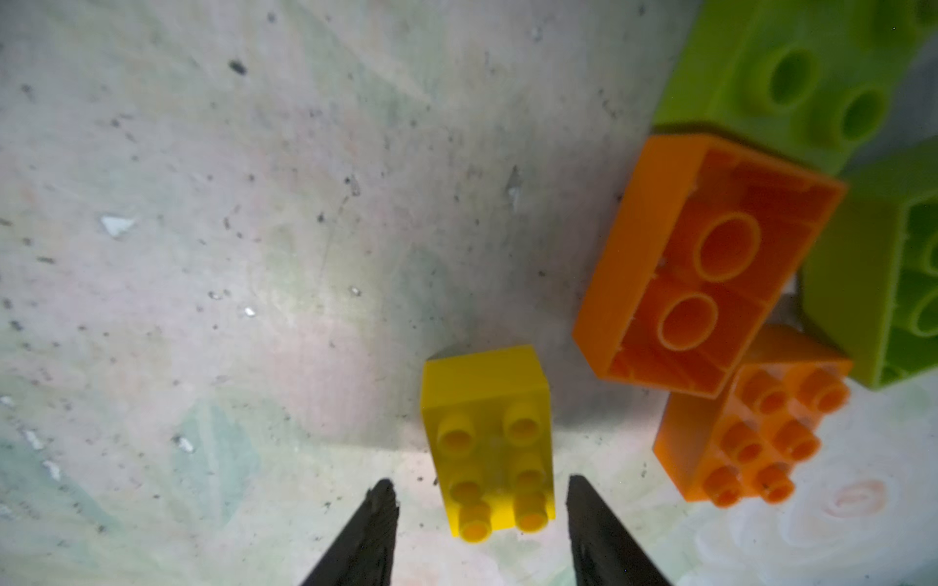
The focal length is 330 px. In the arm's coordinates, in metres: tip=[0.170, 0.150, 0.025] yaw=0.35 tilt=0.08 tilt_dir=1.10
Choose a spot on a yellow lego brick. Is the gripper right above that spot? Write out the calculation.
Yellow lego brick: pixel (503, 424)
Spot straight below the gripper: (472, 444)
Gap right in the picture ≈ 0.006 m
Gap up in the picture ≈ 0.026 m
Picture right, in the arm's axes = (cos(yaw), sin(yaw)) = (cos(0.35), sin(0.35)) = (0.939, 0.343)
Picture up, in the arm's axes = (-sin(yaw), cos(yaw)) = (-0.343, 0.939)
Move = gap right * picture right + gap up * picture up = 0.006 * (0.939, 0.343) + 0.026 * (-0.343, 0.939) = (-0.003, 0.026) m
New position = tip + move = (0.170, 0.150) + (-0.003, 0.026) = (0.167, 0.176) m
Distance to move = sqrt((-0.003)^2 + 0.026^2) = 0.026 m
Lined up (within 0.02 m)? 0.026 >= 0.02, so no
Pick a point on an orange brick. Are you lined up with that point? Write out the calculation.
Orange brick: pixel (724, 212)
Spot straight below the gripper: (472, 444)
Gap right in the picture ≈ 0.046 m
Gap up in the picture ≈ 0.075 m
Picture right, in the arm's axes = (cos(yaw), sin(yaw)) = (cos(0.35), sin(0.35)) = (0.939, 0.343)
Picture up, in the arm's axes = (-sin(yaw), cos(yaw)) = (-0.343, 0.939)
Move = gap right * picture right + gap up * picture up = 0.046 * (0.939, 0.343) + 0.075 * (-0.343, 0.939) = (0.017, 0.086) m
New position = tip + move = (0.170, 0.150) + (0.017, 0.086) = (0.187, 0.236) m
Distance to move = sqrt(0.017^2 + 0.086^2) = 0.088 m
Lined up (within 0.02 m)? 0.088 >= 0.02, so no
